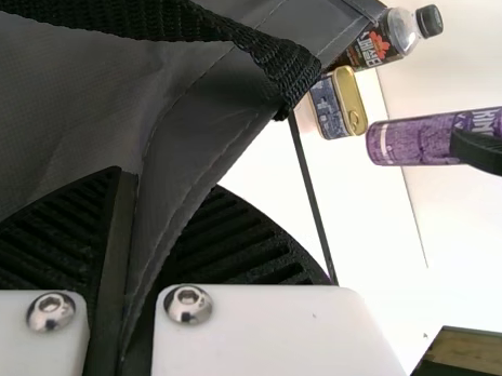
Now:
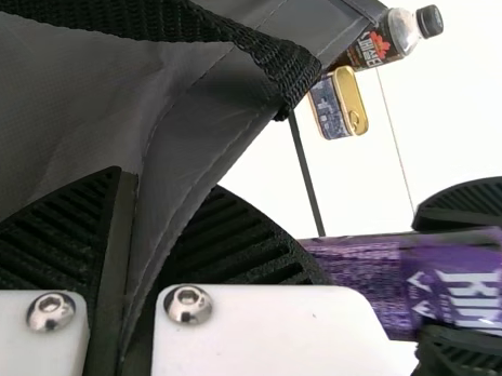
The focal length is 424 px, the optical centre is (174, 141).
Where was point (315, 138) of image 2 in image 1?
[315, 138]
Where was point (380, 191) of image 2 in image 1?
[380, 192]
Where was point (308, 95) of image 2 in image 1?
[308, 95]
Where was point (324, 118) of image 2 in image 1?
[323, 118]
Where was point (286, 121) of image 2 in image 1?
[285, 121]
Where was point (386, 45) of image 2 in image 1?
[386, 45]
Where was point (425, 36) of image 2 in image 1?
[425, 36]
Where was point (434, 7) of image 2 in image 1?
[433, 6]
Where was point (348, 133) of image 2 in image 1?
[348, 133]
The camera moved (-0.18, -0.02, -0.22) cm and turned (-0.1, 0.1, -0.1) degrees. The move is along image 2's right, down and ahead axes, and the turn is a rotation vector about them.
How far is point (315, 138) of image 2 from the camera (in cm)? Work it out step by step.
Match in image 1: (315, 138)
Lens distortion: small
Corrected for the turn = (315, 138) rotated by (0.1, -0.1, 0.1) degrees = (314, 138)
Parallax in x = 314 - 315 = -1 px, too small to triangulate
Depth: about 57.1 cm
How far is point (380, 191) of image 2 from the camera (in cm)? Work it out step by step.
Match in image 1: (380, 192)
Lens distortion: small
Corrected for the turn = (380, 192) rotated by (0.1, -0.1, 0.1) degrees = (379, 192)
Parallax in x = 379 - 380 = -1 px, too small to triangulate
Depth: about 66.6 cm
